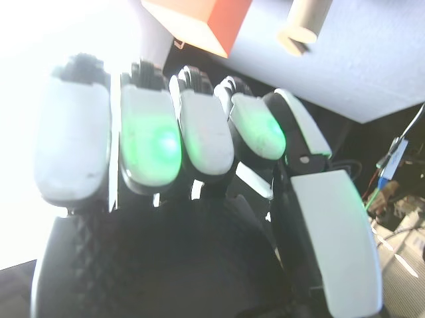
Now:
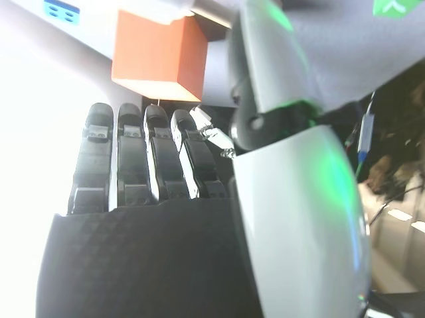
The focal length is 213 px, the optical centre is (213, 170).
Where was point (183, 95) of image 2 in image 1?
[211, 44]
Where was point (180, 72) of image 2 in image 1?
[213, 13]
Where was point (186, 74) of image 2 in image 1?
[220, 19]
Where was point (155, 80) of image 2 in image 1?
[184, 14]
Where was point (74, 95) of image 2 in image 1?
[102, 12]
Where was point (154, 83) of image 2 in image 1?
[183, 18]
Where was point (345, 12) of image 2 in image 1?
[413, 1]
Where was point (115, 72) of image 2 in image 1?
out of view
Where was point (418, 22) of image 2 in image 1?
out of view
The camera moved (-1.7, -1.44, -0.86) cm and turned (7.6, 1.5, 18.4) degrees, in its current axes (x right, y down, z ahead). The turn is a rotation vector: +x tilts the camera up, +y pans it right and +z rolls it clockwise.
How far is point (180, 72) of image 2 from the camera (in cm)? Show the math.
In image 1: (213, 13)
Lens distortion: too large to triangulate
Depth by eye ≈ 27.2 cm
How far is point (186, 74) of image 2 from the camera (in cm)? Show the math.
In image 1: (220, 19)
Lens distortion: too large to triangulate
Depth by eye ≈ 29.2 cm
